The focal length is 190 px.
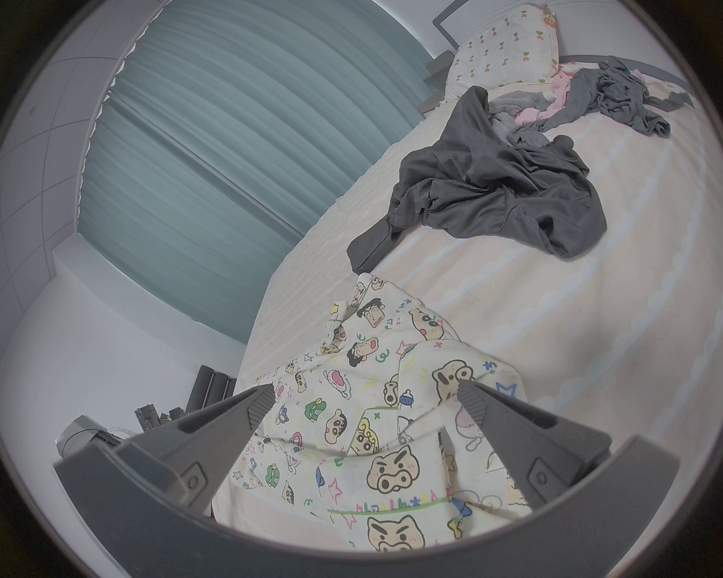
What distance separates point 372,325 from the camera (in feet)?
0.909

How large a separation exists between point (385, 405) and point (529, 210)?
274 mm

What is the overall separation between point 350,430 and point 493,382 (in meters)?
0.180

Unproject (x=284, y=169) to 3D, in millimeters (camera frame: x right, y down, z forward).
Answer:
(-547, -852, 1188)

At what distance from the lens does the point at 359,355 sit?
11.15 inches

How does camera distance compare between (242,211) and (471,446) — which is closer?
(471,446)

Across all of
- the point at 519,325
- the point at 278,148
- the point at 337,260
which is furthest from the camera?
the point at 278,148

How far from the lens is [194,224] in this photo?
1284 mm

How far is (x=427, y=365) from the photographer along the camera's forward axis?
0.581 feet

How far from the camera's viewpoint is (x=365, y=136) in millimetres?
1137

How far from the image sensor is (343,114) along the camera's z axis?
102.5 cm

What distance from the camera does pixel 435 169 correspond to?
0.255m

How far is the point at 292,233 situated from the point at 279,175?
47.2 cm

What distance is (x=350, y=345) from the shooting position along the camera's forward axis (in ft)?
1.023

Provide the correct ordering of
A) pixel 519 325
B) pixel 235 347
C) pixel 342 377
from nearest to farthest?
pixel 519 325 < pixel 342 377 < pixel 235 347

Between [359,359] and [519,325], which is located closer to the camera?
[519,325]

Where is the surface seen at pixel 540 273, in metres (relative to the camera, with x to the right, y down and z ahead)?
(0.185, -0.016, 0.156)

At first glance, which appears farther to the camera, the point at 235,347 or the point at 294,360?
the point at 235,347

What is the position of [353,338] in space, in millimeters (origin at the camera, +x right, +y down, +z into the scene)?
(-13, 79, 310)

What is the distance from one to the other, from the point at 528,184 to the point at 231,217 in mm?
1767

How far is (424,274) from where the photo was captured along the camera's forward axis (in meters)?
0.275

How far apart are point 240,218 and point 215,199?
264 millimetres

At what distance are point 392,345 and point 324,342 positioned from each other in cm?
15.7
